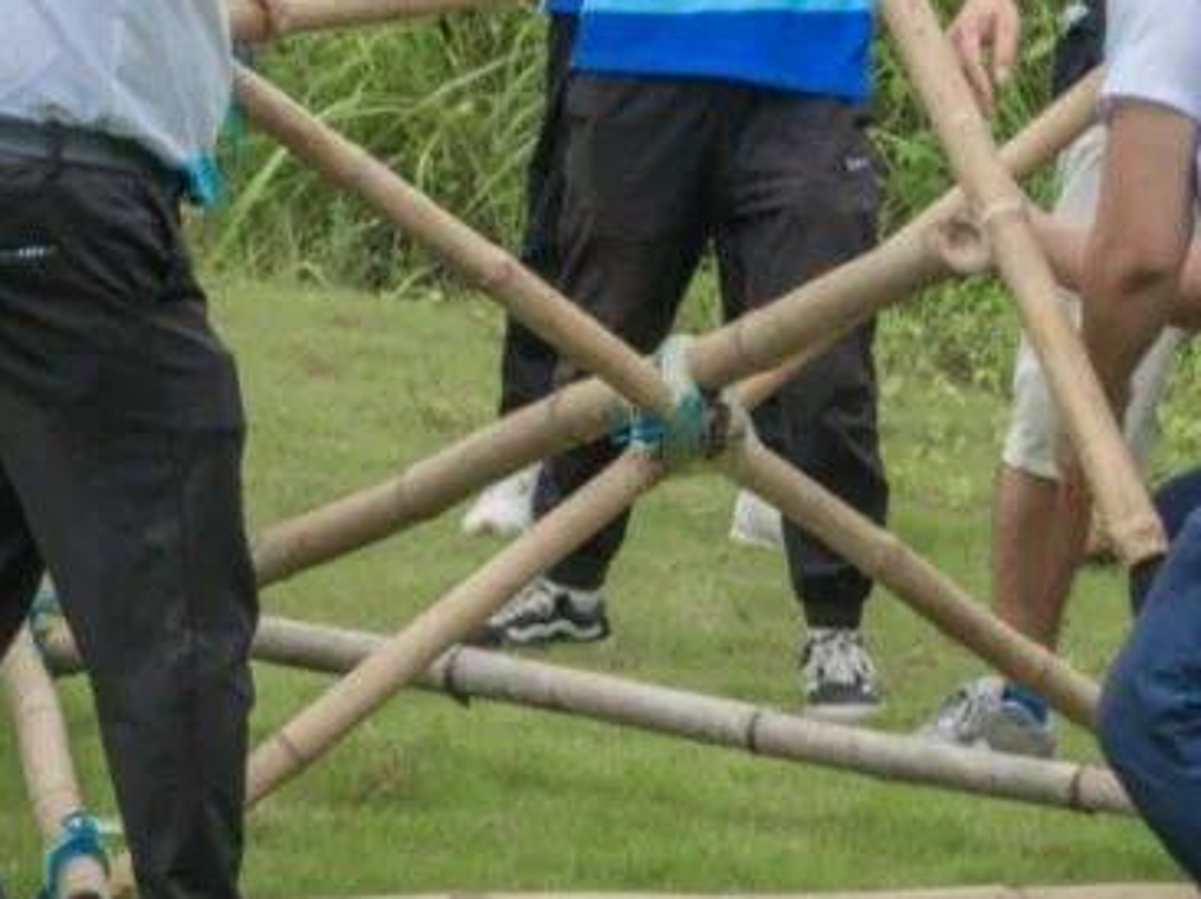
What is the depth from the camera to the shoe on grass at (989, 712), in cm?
780.1
